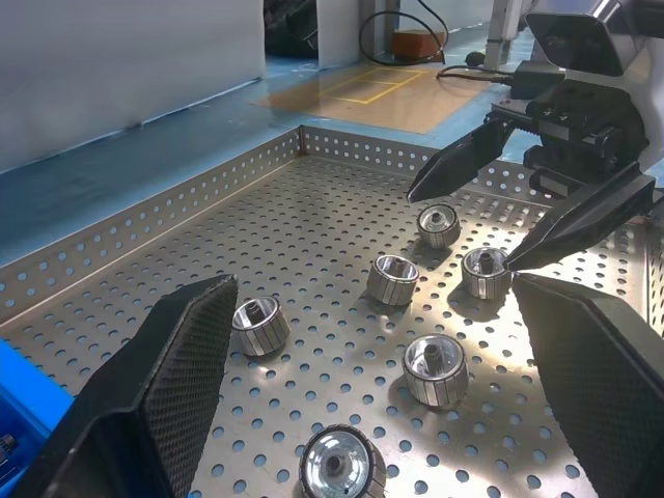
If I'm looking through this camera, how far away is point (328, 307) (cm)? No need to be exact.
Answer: Looks like 30 cm.
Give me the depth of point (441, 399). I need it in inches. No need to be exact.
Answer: Depth: 9 in.
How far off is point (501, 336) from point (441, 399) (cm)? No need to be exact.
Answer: Best guess: 7 cm.
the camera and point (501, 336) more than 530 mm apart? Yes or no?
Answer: No.
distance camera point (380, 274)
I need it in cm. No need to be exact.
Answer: Estimated at 29 cm.
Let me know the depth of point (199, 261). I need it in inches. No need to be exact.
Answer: About 14 in.
